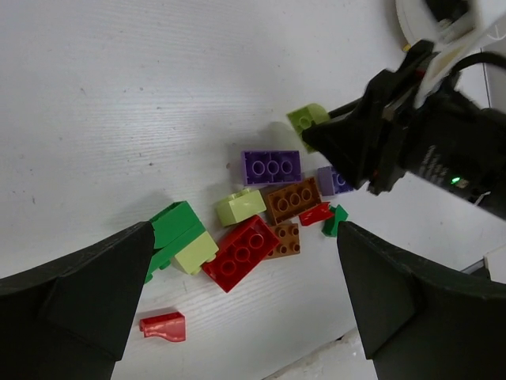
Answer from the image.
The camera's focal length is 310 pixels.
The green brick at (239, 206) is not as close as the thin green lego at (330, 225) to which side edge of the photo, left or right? Right.
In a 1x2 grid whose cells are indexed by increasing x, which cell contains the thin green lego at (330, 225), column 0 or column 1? Column 1.
